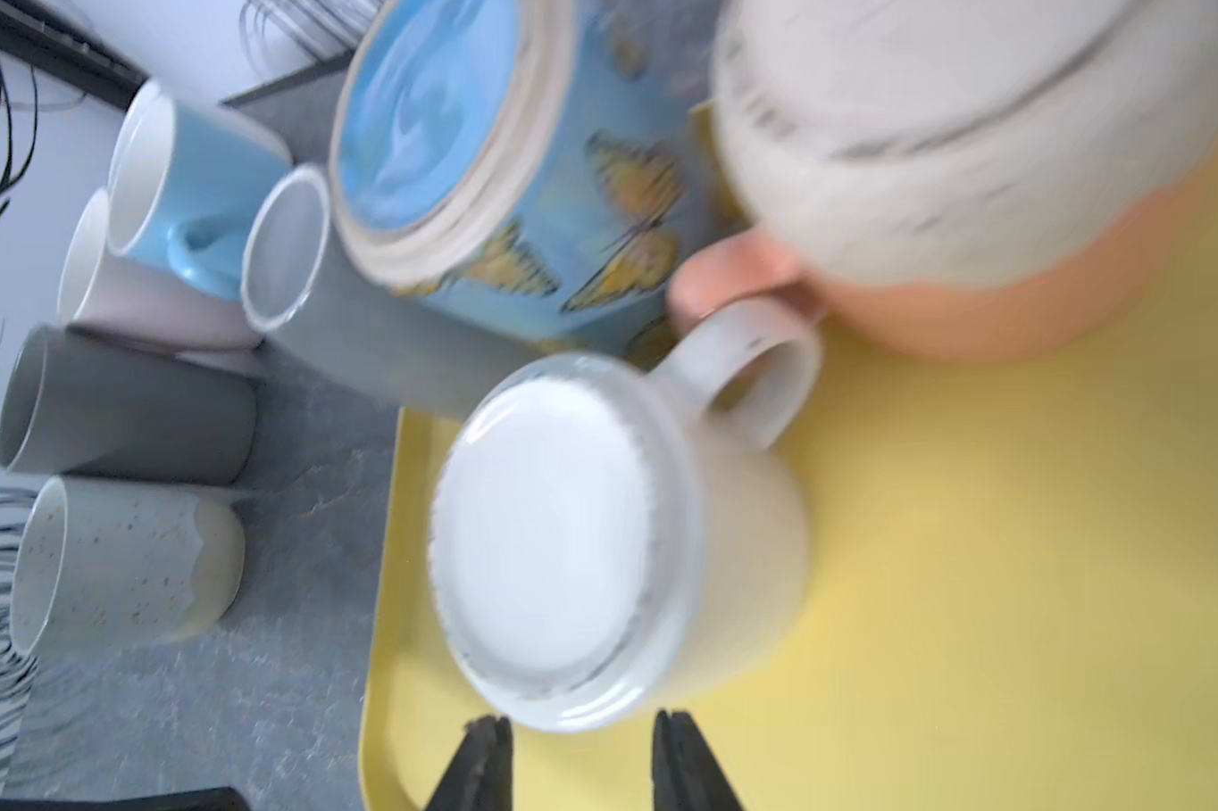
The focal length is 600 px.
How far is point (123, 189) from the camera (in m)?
0.34
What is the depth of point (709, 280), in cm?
15.4
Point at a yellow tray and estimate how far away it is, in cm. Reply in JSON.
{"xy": [1096, 711], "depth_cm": 13.5}
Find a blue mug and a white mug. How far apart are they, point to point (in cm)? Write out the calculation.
Blue mug: at (197, 161), depth ~ 29.9 cm
White mug: at (131, 551), depth ~ 32.5 cm
Offset across the image ~ 19.6 cm
Depth offset = 32.5 - 29.9 = 2.6 cm
Straight-line distance = sqrt(offset across the image**2 + depth offset**2) = sqrt(19.6**2 + 2.6**2) = 19.8 cm
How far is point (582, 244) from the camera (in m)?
0.14
